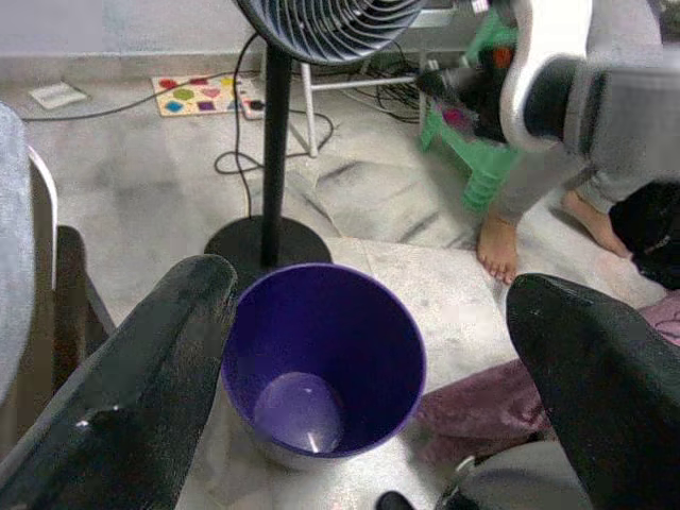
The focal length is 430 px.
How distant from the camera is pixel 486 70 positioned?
0.26 m

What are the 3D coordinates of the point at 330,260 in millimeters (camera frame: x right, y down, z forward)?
(-31, 18, 1002)

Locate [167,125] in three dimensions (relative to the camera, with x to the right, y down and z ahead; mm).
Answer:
(-492, -353, 1188)

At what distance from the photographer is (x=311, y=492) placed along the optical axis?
0.74m

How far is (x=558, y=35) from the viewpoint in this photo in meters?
0.23

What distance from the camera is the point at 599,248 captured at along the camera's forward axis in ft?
4.21

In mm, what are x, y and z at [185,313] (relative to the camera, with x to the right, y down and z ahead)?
(-26, 10, 71)

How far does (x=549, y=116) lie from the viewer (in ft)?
0.78

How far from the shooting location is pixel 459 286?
1.08 metres

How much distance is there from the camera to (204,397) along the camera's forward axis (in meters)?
0.08

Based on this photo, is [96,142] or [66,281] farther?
[96,142]

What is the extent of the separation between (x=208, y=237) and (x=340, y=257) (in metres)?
0.31

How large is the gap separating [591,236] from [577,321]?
4.656 feet

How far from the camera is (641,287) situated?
3.975 ft

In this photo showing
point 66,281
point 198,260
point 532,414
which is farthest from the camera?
point 532,414

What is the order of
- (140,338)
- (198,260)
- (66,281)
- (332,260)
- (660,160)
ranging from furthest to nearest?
1. (332,260)
2. (66,281)
3. (660,160)
4. (198,260)
5. (140,338)

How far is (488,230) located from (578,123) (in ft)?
3.21

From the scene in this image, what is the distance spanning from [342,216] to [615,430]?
1.07 m

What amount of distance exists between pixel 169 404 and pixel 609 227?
4.759 ft

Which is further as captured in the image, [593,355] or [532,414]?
[532,414]

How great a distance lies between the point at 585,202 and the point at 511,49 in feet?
3.84

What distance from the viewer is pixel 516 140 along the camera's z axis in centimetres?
25.8

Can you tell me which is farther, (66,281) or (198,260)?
(66,281)
